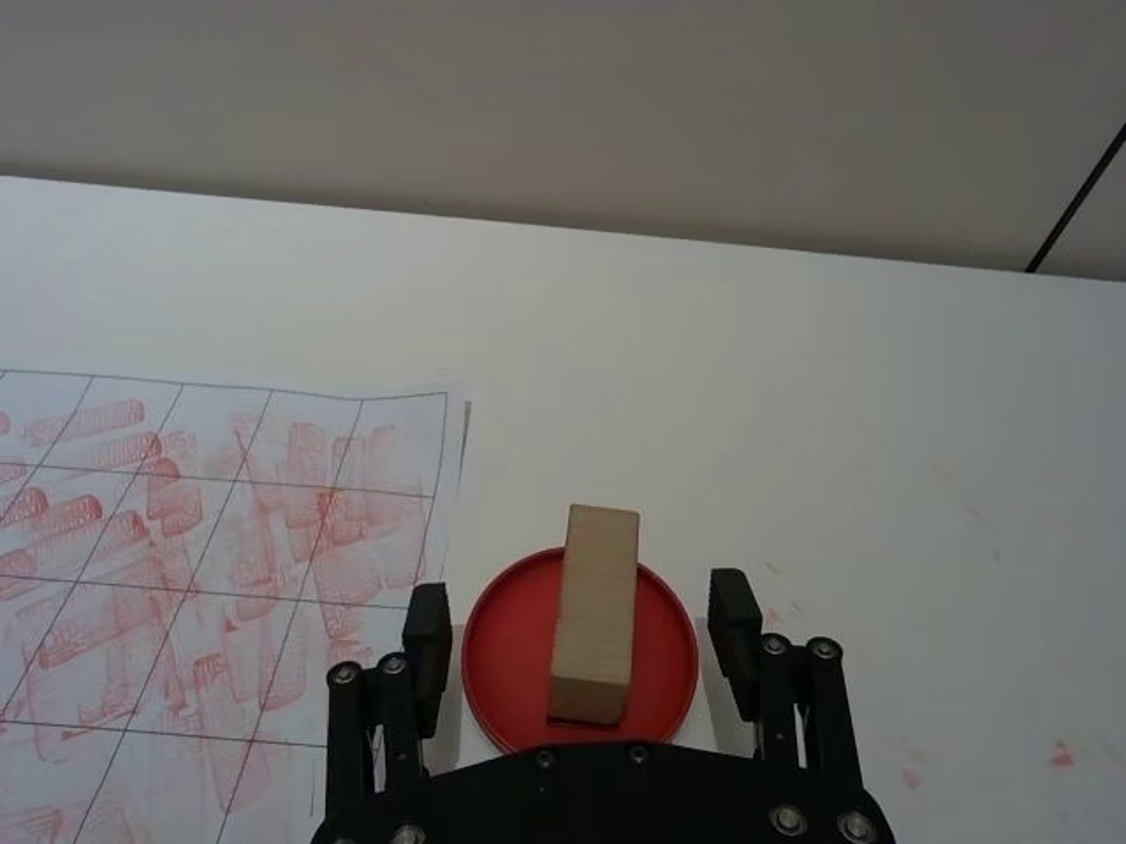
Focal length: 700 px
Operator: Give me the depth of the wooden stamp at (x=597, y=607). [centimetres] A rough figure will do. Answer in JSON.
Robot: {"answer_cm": 17}
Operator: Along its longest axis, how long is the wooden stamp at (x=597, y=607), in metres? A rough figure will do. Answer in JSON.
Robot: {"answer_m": 0.05}
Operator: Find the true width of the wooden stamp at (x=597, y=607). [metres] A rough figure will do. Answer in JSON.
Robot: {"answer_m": 0.02}
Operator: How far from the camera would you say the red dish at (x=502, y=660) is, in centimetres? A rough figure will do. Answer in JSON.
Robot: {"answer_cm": 19}
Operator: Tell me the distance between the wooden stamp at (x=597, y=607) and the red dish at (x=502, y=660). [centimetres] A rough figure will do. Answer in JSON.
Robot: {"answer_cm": 4}
